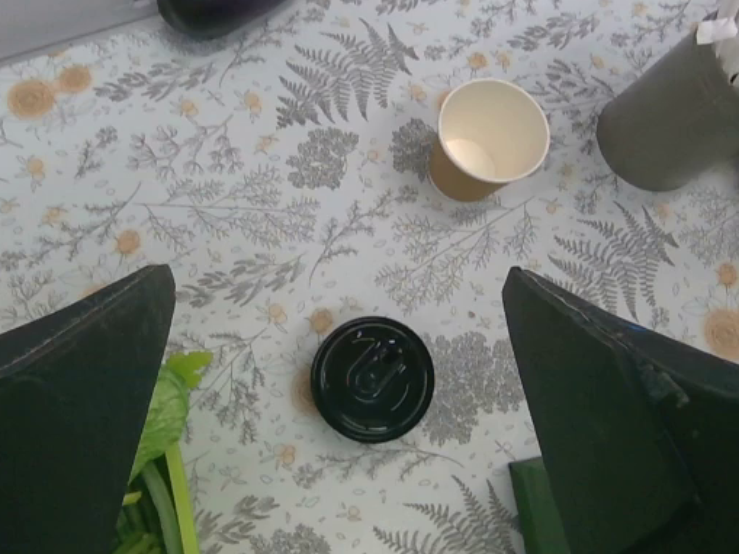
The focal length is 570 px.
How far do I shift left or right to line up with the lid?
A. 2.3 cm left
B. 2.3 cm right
B
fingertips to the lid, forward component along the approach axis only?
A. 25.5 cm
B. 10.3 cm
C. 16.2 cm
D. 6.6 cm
B
